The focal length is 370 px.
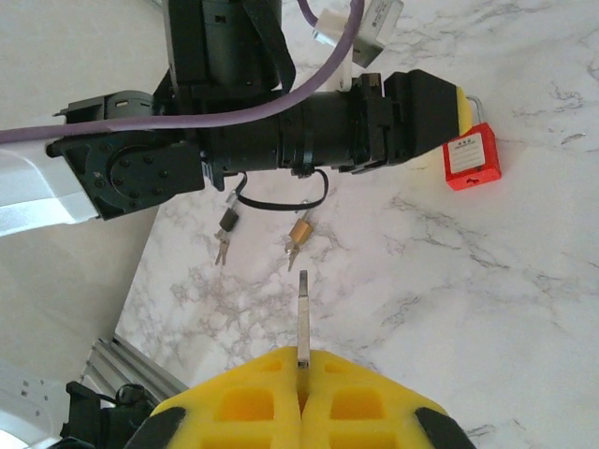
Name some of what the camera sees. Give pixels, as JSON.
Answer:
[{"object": "key", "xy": [302, 313]}]

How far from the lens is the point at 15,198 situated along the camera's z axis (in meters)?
0.213

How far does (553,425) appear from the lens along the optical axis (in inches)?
8.80

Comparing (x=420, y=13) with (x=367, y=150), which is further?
(x=420, y=13)

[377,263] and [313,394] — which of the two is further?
[377,263]

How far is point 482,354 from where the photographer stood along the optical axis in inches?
10.33

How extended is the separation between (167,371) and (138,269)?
0.256 meters

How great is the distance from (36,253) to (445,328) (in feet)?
2.322

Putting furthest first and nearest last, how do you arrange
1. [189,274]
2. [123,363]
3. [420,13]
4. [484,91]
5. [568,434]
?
1. [123,363]
2. [189,274]
3. [420,13]
4. [484,91]
5. [568,434]

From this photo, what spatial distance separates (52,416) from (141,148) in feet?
1.138

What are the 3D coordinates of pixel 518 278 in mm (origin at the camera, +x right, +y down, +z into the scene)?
(157, 36, 263)

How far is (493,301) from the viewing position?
26.9cm

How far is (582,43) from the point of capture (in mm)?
287

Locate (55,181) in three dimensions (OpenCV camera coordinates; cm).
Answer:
(-14.2, -2.7, 21.3)

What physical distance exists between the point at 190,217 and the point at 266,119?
43.1 centimetres

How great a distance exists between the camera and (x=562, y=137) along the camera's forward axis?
10.79 inches

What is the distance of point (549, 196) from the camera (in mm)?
266

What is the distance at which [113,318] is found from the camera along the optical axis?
76.8cm
